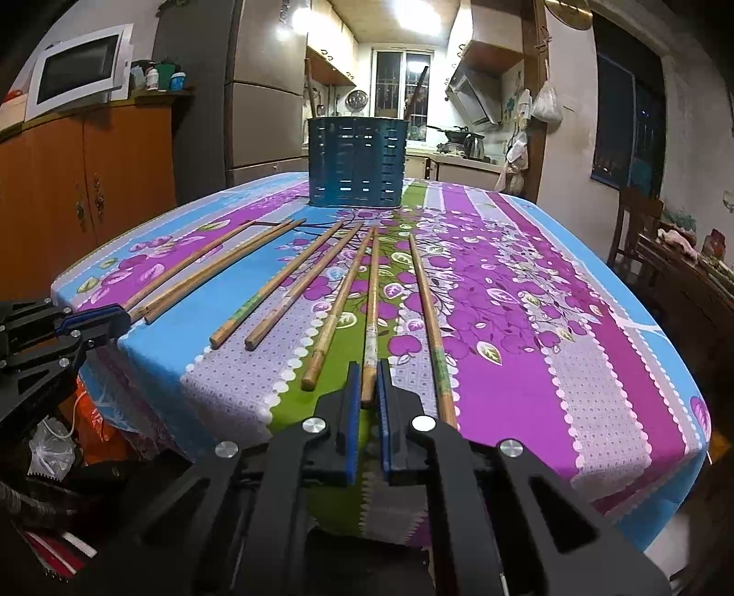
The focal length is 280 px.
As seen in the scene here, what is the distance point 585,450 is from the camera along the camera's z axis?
9.0 centimetres

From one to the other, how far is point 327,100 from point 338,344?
12.233 ft

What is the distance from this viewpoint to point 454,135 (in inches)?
77.52

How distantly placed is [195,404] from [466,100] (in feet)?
9.844

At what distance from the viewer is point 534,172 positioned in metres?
1.245

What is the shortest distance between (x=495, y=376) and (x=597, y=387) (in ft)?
0.239

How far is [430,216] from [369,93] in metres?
3.543

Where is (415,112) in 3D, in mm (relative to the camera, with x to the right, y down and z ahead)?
(602, -2466, 3000)

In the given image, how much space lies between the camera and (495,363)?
0.144 m

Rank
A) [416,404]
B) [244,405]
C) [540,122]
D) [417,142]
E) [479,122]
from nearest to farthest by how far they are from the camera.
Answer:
[416,404] → [244,405] → [540,122] → [479,122] → [417,142]

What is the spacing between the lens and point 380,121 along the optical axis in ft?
1.095

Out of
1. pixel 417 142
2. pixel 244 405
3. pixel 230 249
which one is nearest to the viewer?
pixel 244 405

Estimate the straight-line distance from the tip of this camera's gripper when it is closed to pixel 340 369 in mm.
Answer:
18

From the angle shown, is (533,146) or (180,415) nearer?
(180,415)

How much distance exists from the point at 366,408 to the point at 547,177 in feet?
5.437

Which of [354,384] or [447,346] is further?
[447,346]

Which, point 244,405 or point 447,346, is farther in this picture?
point 447,346

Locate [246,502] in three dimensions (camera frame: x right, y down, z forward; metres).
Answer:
(-0.032, 0.052, 0.055)

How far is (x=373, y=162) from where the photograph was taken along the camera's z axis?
0.369 metres

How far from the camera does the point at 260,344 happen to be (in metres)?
0.150

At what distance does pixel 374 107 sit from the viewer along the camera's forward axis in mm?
3009

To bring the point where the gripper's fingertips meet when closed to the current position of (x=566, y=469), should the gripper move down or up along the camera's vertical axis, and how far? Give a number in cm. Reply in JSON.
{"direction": "down", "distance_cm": 3.7}

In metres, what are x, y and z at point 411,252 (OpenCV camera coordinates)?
(0.041, -0.049, 0.266)

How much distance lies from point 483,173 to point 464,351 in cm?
175.1

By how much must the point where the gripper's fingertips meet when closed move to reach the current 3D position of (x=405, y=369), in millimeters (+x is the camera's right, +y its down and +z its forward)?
(17, -3, 11)

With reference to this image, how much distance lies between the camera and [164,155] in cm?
73.5

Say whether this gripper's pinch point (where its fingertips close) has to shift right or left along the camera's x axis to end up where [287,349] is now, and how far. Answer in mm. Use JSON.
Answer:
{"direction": "left", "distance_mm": 46}
